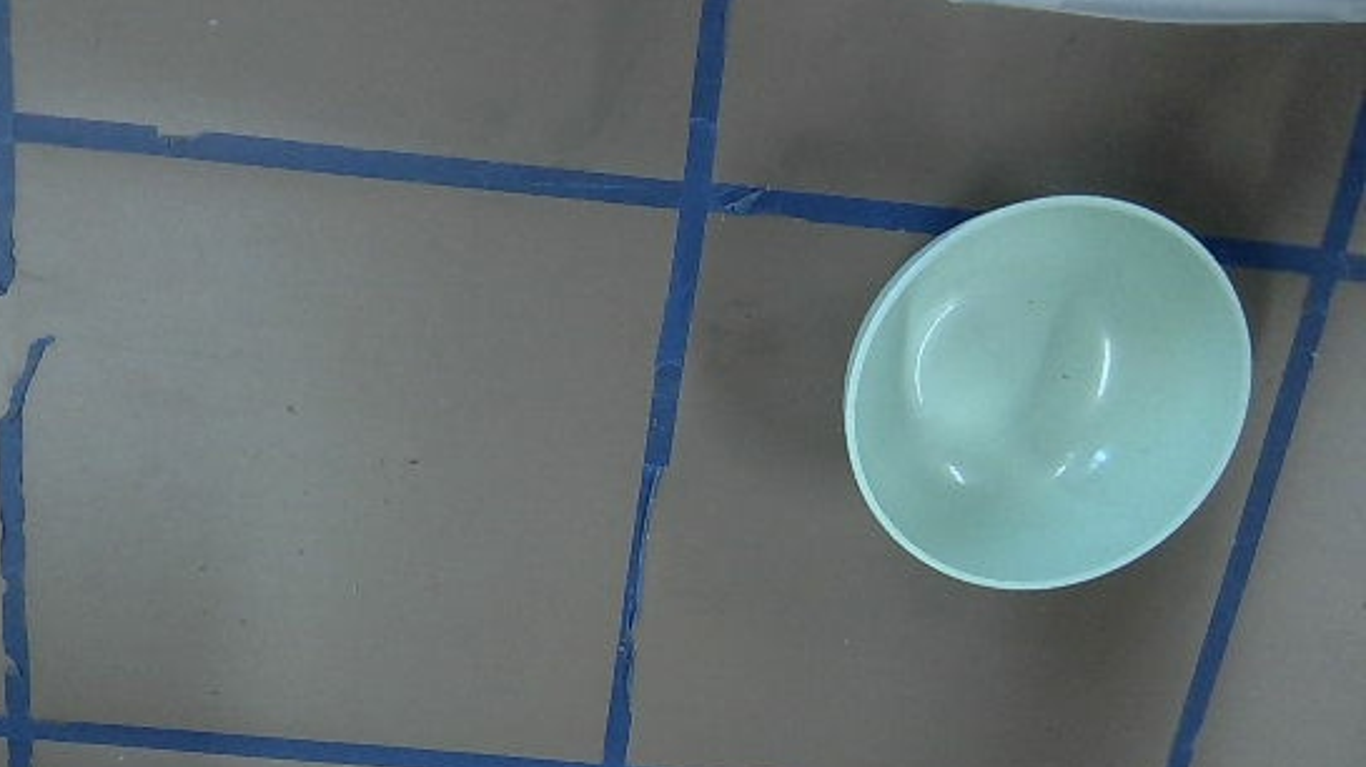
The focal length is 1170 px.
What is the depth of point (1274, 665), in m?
0.482
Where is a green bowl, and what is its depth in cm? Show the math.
Pixel: (1046, 407)
Opposite edges: (1047, 199), (1047, 587)
Size in pixels = 587 - 199 = 388 px
Actual size ≈ 13.3 cm
Depth = focal length · actual size / size in pixels = 1170 · 13.3 / 388 = 40.1 cm
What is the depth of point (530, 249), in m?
0.425
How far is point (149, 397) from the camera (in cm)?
43.9
